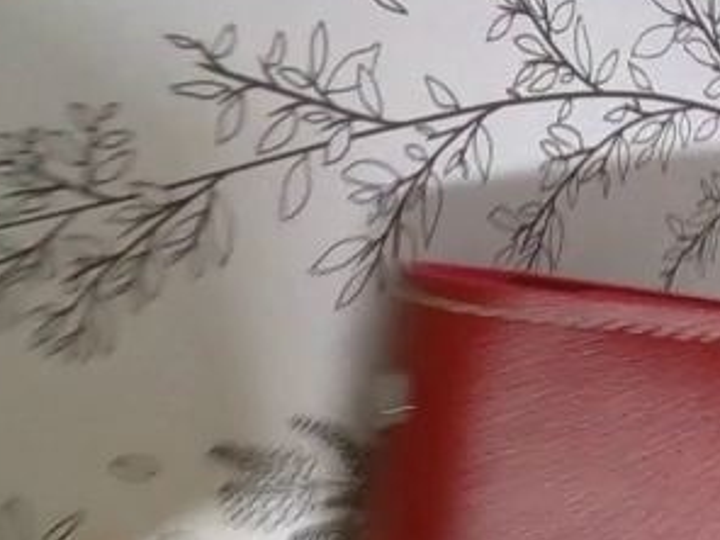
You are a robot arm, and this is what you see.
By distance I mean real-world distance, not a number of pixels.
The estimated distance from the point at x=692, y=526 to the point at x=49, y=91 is 3 inches.
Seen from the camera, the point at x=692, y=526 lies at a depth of 4 inches.
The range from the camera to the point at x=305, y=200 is 4 inches.
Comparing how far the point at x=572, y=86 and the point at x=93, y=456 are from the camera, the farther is the point at x=572, y=86.
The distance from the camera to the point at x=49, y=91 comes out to 4 inches.
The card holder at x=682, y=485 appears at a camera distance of 4 inches.
